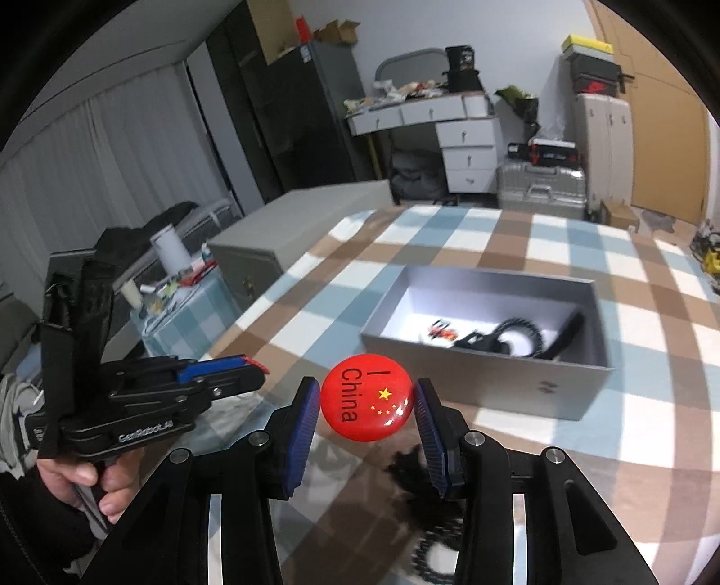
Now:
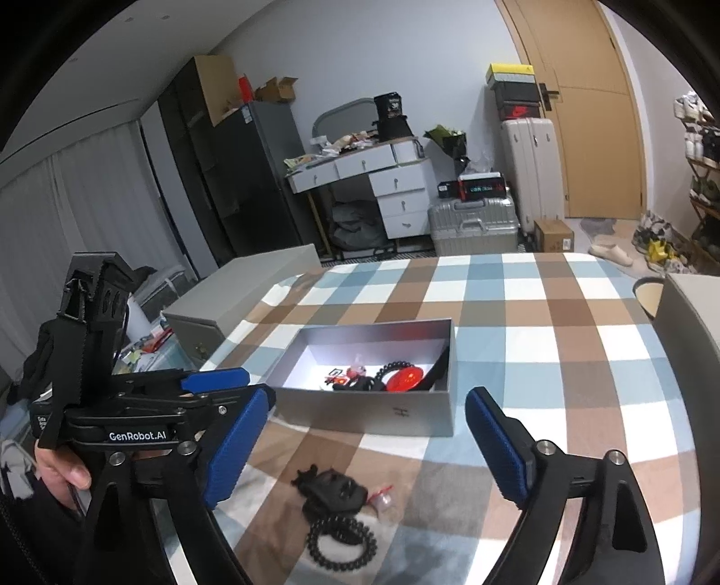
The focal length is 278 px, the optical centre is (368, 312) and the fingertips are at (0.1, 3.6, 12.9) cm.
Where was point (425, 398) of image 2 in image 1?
[583, 373]
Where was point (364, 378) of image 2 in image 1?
[484, 336]
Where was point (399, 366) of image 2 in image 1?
[519, 328]
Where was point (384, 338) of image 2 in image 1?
[500, 290]
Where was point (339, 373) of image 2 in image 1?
[446, 326]
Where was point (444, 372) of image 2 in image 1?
[572, 342]
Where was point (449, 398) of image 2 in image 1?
[606, 378]
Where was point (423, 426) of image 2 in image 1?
[557, 406]
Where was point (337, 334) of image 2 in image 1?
[444, 278]
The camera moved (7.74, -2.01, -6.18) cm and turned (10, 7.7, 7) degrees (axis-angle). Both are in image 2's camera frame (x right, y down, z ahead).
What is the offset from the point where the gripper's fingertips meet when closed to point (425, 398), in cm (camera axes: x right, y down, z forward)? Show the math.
Match in image 1: (583, 373)
Lens distortion: too large to triangulate
Estimated depth ≈ 20.3 cm
Right of the camera ≈ 4.4 cm
Down from the camera ≈ 6.6 cm
Offset = (right, down, depth) - fingertips = (4.4, 6.6, 20.3) - (0.1, 3.6, 12.9) = (4.3, 3.0, 7.4) cm
Is that point where the fingertips would close? no
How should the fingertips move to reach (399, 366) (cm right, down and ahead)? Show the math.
Match in image 1: (519, 328)
Lens distortion: too large to triangulate
Estimated depth ≈ 31.3 cm
Right of the camera ≈ 3.6 cm
Down from the camera ≈ 6.2 cm
Offset = (right, down, depth) - fingertips = (3.6, 6.2, 31.3) - (0.1, 3.6, 12.9) = (3.5, 2.6, 18.4) cm
Is that point where the fingertips would close? no
